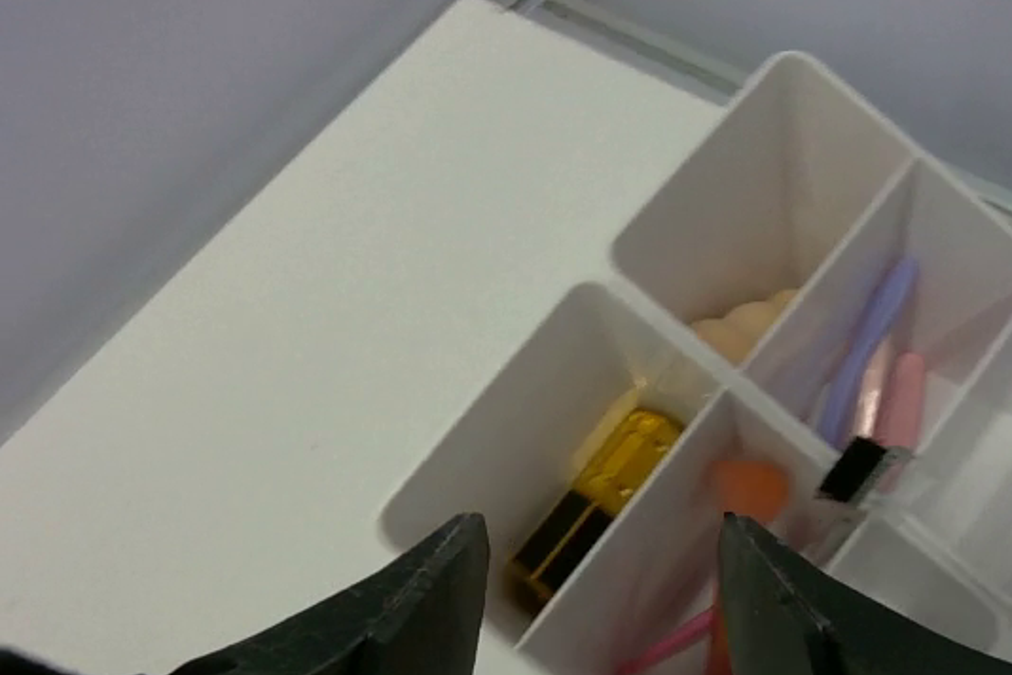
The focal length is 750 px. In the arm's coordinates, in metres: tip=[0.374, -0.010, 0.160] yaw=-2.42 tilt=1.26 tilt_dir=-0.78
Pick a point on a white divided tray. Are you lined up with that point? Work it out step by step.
White divided tray: at (806, 194)
Where the gripper would land if lowered vertically: (695, 633)
Offset right in the image: about 0.057 m
Offset up in the image: about 0.147 m
Image right, in the arm's axes = (cos(yaw), sin(yaw)) = (cos(-2.42), sin(-2.42)) = (-0.751, -0.661)
Image up, in the arm's axes = (-sin(yaw), cos(yaw)) = (0.661, -0.751)
Move = offset right * image right + offset up * image up = 0.057 * (-0.751, -0.661) + 0.147 * (0.661, -0.751) = (0.054, -0.148) m
New position = tip + move = (0.374, -0.010) + (0.054, -0.148) = (0.428, -0.158) m
Distance to move = sqrt(0.054^2 + (-0.148)^2) = 0.158 m
Lined up (within 0.02 m)? 0.158 >= 0.02, so no
